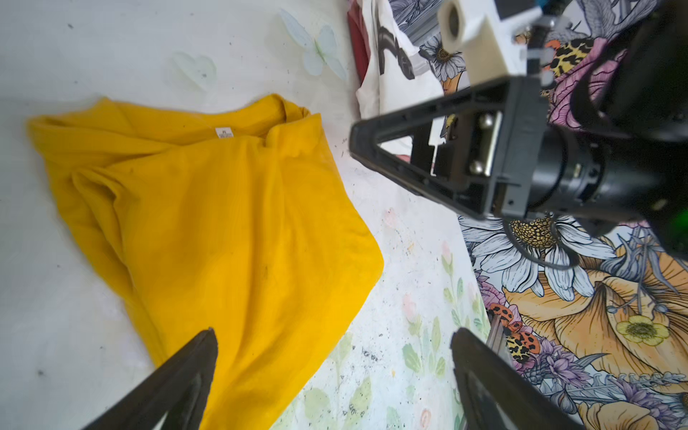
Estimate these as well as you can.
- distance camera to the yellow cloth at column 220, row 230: 177 mm.
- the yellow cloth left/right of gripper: Left.
